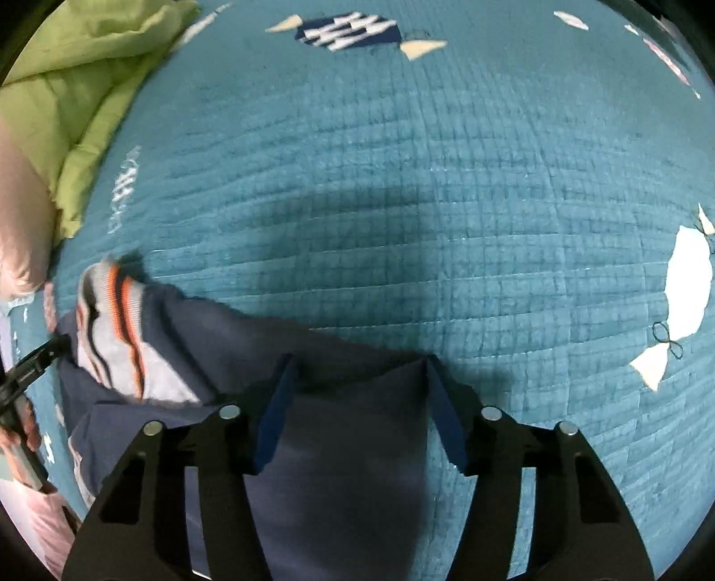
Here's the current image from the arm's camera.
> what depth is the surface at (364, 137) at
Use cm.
12.9 cm
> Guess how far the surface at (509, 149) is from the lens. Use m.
0.113 m
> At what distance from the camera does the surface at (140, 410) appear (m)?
0.134 m
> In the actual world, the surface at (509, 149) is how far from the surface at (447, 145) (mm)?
35 mm
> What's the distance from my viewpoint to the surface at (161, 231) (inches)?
6.1 in
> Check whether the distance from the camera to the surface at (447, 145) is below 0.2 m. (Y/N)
Y
